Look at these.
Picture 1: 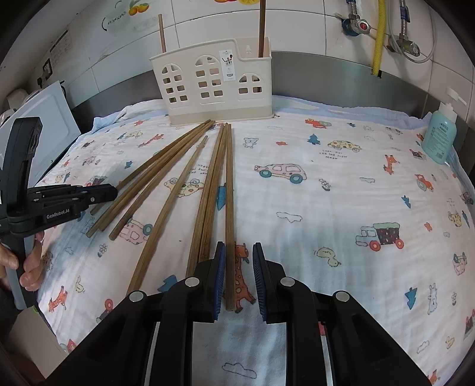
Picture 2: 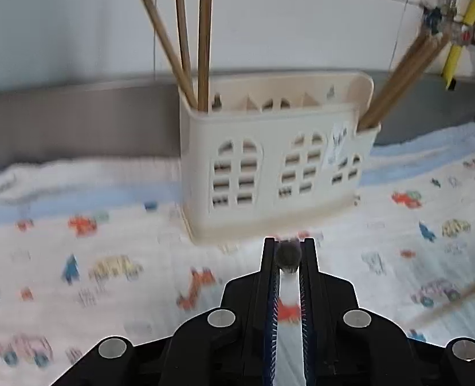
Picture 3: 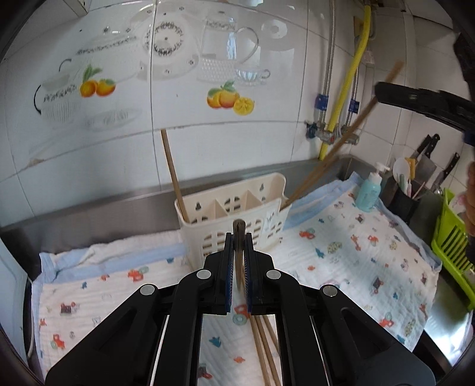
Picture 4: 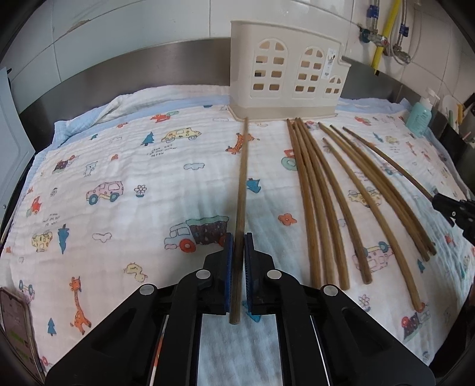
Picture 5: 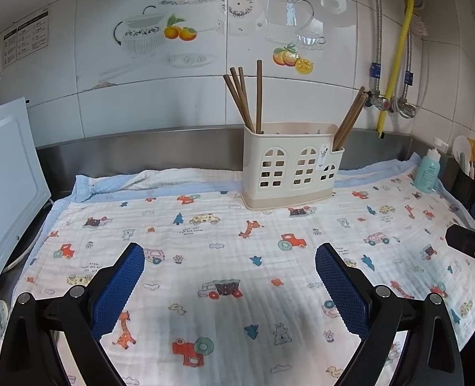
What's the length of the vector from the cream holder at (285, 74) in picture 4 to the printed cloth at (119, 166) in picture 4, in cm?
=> 23.4 centimeters.
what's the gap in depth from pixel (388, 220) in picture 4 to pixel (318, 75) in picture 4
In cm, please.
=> 6.0 centimeters.
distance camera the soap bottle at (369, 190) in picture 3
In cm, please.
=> 46.0 centimeters.
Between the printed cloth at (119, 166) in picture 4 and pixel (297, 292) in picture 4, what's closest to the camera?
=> Pixel (297, 292) in picture 4.
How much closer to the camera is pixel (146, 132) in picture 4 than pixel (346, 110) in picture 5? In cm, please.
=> 27.1 centimeters.
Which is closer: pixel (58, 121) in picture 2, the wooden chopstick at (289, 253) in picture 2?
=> The wooden chopstick at (289, 253) in picture 2.
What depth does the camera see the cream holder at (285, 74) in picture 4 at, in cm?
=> 19.7 centimeters.
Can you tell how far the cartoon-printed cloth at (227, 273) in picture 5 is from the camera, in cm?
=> 27.3 centimeters.
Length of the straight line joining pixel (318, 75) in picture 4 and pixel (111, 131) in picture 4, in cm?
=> 32.5 centimeters.
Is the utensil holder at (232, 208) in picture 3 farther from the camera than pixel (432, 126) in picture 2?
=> Nope.
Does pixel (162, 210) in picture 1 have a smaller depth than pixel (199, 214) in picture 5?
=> Yep.
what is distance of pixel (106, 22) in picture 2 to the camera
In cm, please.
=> 32.4 centimeters.
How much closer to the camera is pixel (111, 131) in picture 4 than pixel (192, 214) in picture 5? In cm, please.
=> 14.4 centimeters.
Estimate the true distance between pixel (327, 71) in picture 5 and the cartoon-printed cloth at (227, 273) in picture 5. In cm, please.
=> 47.6 centimeters.
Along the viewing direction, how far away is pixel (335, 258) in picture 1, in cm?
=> 12.1 centimeters.
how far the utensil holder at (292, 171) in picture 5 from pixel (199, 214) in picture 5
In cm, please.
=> 17.7 centimeters.
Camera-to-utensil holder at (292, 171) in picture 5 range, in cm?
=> 36.3 centimeters.
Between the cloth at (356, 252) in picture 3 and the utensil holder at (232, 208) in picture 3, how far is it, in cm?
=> 31.3 centimeters.
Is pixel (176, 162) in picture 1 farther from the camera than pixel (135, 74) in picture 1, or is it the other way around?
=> Pixel (135, 74) in picture 1.
